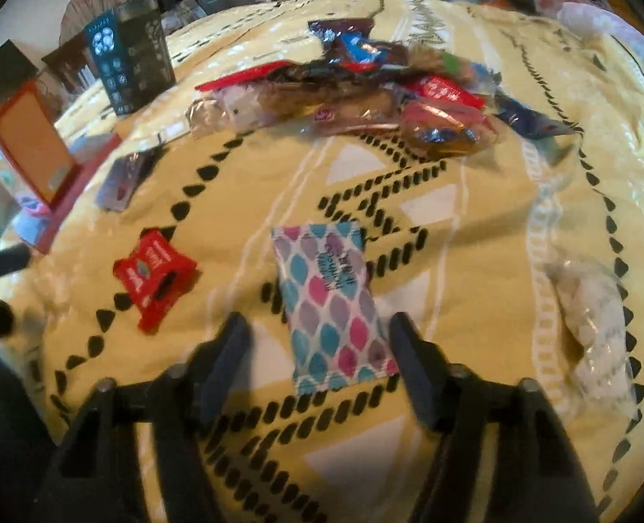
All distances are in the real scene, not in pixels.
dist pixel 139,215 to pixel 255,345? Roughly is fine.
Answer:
6 inches.
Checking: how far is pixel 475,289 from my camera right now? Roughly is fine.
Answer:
5 inches.
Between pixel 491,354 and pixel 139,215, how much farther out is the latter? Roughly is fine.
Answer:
3 inches.
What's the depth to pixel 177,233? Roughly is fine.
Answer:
6 inches.
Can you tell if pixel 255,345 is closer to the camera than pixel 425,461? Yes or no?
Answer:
No.
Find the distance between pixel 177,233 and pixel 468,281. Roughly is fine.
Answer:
7 inches.
